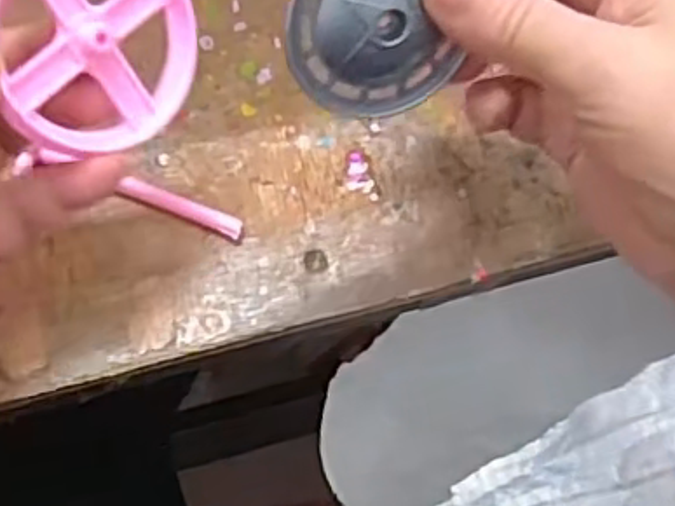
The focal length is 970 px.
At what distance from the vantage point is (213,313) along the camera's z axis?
1.054 feet

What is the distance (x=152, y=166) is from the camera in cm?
34.1

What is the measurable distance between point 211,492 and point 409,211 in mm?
703

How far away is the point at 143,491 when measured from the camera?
0.479 metres

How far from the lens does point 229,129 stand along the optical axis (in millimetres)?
351

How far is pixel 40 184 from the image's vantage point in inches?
10.87

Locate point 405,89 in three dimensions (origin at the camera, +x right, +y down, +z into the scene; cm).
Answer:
(2.0, -4.8, 28.2)

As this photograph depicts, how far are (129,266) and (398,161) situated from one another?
102mm

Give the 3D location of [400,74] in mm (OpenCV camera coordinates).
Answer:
(18, -52, 279)

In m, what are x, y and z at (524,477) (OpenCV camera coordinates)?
(0.074, 0.088, 0.396)

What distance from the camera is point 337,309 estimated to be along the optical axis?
0.326 m

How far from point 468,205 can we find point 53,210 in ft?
0.474

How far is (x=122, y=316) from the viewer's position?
319 millimetres

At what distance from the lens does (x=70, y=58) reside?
0.866ft

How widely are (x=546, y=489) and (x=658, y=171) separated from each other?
0.187 meters

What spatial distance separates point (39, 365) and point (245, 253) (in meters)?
0.075

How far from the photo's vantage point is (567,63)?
24.7cm
